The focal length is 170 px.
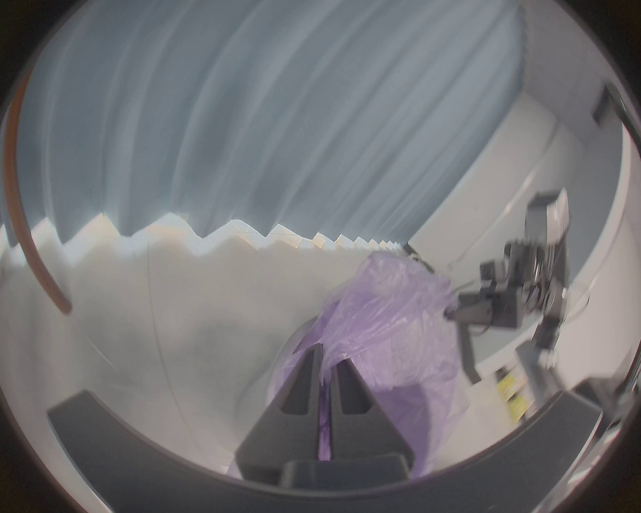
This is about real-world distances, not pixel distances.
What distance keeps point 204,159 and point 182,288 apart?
0.962ft

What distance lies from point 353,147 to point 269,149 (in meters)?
0.266

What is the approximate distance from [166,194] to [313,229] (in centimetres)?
52.0

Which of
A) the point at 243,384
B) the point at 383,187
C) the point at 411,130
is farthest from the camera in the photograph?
the point at 383,187

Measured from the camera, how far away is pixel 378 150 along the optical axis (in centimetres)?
52.9

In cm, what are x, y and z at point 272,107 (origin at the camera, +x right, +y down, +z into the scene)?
(-11.6, -35.8, 32.4)

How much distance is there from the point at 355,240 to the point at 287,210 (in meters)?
0.606

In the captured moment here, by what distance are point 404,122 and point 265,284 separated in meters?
0.748

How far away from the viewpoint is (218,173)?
0.341 meters

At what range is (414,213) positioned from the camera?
1.281 m

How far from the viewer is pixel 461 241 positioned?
1.571 metres

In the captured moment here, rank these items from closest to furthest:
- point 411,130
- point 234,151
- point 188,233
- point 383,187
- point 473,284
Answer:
point 234,151
point 188,233
point 411,130
point 383,187
point 473,284

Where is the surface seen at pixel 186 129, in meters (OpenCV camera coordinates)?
(-0.270, -0.257, 0.239)

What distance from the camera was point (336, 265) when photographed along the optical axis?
2.602 ft

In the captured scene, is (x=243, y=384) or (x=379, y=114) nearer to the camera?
(x=243, y=384)

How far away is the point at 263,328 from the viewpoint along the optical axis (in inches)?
15.42

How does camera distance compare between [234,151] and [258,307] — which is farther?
[258,307]

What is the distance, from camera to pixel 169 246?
1.220ft

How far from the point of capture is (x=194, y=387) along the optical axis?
0.215 metres

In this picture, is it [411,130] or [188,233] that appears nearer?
[188,233]

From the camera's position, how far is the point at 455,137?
73.3 centimetres

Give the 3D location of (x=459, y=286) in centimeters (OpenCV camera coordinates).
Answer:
(156.6, 32.1, 161.5)

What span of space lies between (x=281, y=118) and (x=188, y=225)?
0.383 metres
